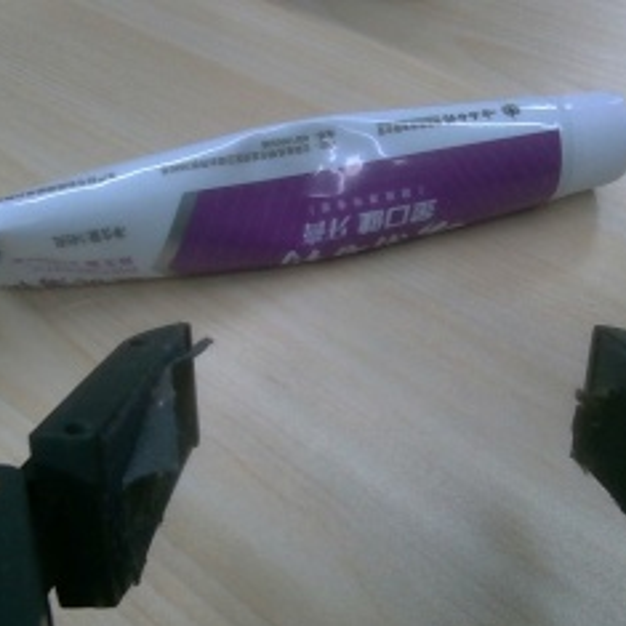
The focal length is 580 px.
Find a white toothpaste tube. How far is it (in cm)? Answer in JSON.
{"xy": [326, 187], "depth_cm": 15.3}
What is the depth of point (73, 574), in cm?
6.8
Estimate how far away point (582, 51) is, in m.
0.223
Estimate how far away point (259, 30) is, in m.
0.238
